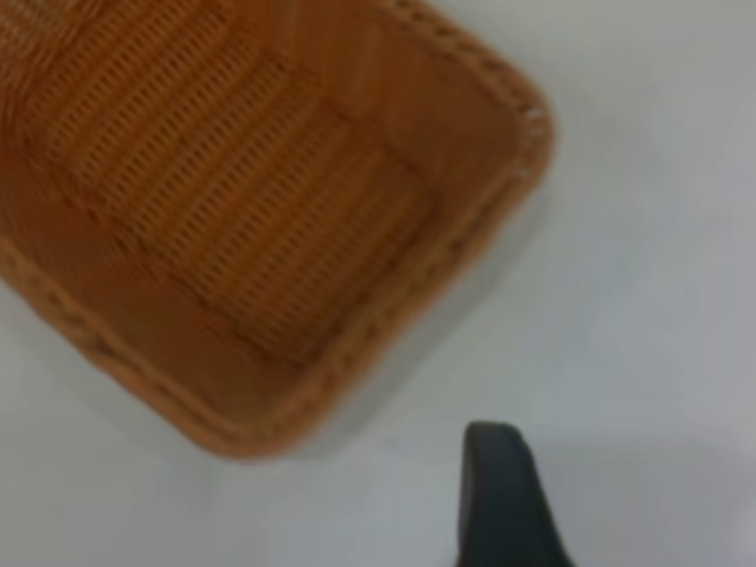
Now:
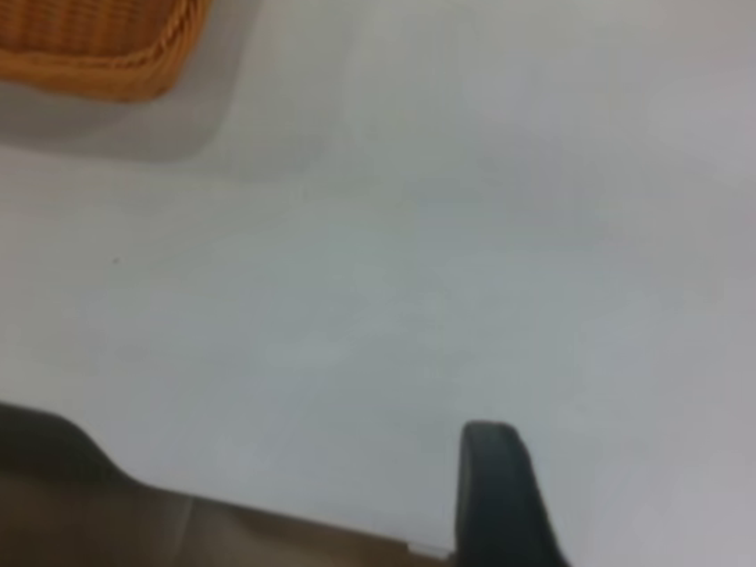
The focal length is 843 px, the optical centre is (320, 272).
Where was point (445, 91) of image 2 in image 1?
[521, 266]
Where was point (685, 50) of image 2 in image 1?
out of view
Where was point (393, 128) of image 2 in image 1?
[470, 327]
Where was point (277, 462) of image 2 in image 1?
out of view
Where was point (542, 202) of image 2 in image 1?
[671, 384]
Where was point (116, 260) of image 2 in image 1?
[191, 556]
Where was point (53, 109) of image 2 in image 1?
[91, 388]
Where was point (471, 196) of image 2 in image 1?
[581, 394]
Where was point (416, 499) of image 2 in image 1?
out of view
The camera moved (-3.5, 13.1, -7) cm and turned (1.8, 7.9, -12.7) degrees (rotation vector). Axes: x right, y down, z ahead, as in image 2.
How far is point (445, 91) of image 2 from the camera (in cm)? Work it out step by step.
Match in image 1: (521, 266)
Lens distortion: small
With the camera's turn undone = (521, 266) rotated by (-1.8, -7.9, 12.7) degrees = (396, 323)
Parallax in y = 323 − 91 = 232 px
Pixels from centre = 323 − 272 = 51 px
Depth = (focal length × move down − pixels from centre × move ahead) ÷ parallax = (843 × 13.1 − 51 × (-7)) ÷ 232 = (11043.3 − (-357)) ÷ 232 = 11400.3 ÷ 232 = 49.1 cm
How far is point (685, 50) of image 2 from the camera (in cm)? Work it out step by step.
Match in image 1: out of view, so can't triangulate
Depth ≈ 50.6 cm
